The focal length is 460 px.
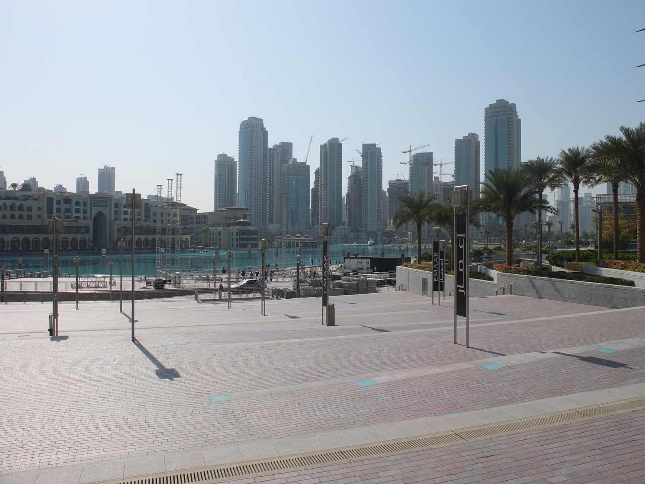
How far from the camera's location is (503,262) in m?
37.5

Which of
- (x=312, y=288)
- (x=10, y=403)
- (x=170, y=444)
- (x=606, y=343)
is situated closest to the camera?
(x=170, y=444)

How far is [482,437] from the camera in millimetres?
5191

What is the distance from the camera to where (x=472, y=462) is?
15.1ft

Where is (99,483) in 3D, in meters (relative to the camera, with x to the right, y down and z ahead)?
(-2.04, 2.21, 4.22)

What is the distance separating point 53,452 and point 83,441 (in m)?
0.33

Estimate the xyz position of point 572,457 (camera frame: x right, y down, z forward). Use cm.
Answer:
(252, 218, 466)

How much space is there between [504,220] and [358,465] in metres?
22.6

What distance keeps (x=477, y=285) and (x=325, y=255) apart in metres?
11.5

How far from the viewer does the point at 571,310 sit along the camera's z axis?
1540 cm

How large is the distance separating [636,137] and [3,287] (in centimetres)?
4019

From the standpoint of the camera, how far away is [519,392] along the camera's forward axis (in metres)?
6.67

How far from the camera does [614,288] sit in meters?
16.1

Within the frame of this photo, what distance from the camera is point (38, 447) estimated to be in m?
4.95

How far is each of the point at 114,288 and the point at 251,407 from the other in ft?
122

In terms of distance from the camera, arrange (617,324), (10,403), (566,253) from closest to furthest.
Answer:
1. (10,403)
2. (617,324)
3. (566,253)

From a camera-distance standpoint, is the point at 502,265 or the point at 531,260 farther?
the point at 531,260

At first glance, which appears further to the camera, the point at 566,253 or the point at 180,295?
the point at 180,295

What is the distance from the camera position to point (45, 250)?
34.4m

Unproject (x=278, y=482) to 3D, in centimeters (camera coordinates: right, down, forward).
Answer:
(-40, 221, 425)

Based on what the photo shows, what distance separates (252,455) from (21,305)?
84.8 feet

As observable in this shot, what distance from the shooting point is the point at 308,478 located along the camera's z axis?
4312mm

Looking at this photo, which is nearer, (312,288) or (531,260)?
(312,288)
